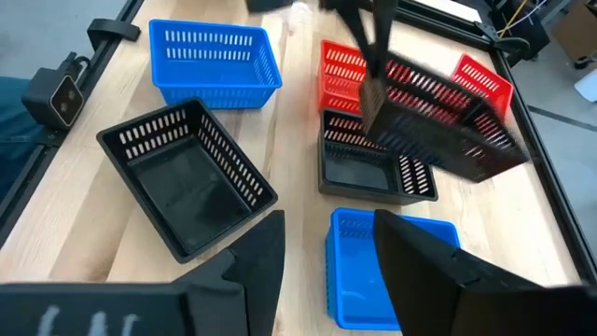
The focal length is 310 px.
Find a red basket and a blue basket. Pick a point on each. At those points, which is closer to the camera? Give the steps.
Red basket: at (473, 76), depth ≈ 57.7 cm
Blue basket: at (215, 65), depth ≈ 44.2 cm
Comparison: 44.2 < 57.7
Closer to the camera: blue basket
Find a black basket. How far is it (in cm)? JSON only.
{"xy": [369, 174], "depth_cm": 42.9}
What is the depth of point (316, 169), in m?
0.408
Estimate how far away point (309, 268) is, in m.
0.339
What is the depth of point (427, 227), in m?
0.344
